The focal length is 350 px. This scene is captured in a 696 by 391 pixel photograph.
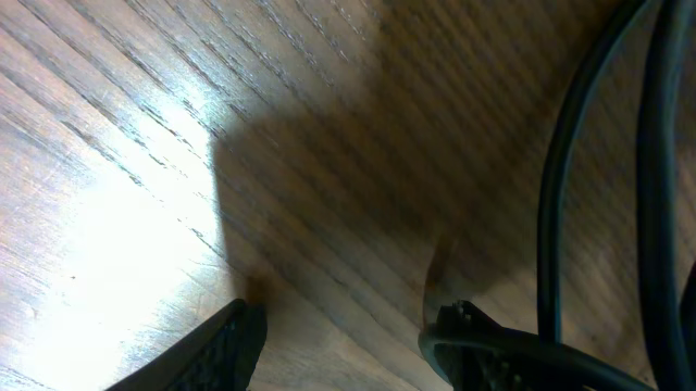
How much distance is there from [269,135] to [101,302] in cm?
6.5

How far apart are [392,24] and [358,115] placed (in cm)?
2.0

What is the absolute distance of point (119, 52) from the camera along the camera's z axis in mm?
70

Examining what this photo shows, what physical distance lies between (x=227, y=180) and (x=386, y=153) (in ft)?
0.124

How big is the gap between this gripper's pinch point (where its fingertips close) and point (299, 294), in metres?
0.015

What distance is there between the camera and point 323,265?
0.309ft

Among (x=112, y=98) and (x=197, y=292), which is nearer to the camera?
(x=112, y=98)

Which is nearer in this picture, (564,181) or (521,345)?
(521,345)

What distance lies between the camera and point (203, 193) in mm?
83

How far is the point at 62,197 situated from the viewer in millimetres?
80

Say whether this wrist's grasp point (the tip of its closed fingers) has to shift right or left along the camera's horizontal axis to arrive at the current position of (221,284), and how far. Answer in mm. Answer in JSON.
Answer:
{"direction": "left", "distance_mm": 33}

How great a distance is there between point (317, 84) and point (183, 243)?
0.051 metres

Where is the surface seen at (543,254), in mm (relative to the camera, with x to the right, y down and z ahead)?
(53, 16, 97)

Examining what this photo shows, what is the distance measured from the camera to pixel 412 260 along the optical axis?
0.315 feet

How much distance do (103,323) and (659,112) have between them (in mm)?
152

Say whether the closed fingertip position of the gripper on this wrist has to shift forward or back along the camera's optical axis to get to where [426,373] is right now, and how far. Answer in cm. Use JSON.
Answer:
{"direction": "forward", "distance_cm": 1.9}

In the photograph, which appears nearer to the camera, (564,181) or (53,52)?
(53,52)

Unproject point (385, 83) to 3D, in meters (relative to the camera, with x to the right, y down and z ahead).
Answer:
(0.008, -0.025, 0.077)

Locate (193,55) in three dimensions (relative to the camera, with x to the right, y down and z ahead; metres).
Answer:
(-0.032, -0.029, 0.071)

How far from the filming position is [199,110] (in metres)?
0.076

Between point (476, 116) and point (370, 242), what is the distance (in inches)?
1.59

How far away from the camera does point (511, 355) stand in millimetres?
63

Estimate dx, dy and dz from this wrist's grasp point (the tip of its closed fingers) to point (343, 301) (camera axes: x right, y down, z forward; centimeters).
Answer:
(-0.1, -0.4, 0.4)

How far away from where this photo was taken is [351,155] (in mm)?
83

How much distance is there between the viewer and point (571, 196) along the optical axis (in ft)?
0.303
